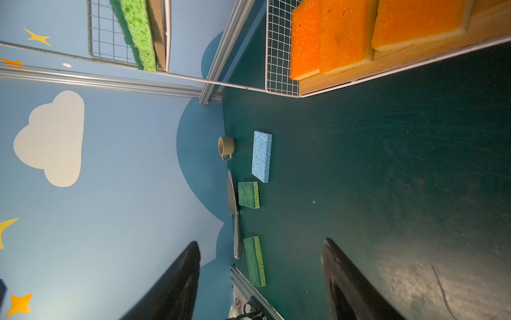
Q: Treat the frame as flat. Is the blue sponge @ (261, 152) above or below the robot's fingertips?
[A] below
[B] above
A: B
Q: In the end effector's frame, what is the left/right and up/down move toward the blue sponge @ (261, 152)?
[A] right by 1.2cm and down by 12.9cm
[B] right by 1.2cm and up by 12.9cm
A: A
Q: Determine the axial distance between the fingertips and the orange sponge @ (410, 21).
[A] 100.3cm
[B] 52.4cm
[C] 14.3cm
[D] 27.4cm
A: C
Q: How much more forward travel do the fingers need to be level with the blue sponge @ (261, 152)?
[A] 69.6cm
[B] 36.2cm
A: B
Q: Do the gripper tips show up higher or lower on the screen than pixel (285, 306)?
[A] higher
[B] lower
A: A
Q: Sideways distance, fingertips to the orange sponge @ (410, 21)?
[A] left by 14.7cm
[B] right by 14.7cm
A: B
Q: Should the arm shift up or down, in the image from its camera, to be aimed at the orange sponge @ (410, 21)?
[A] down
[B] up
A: B
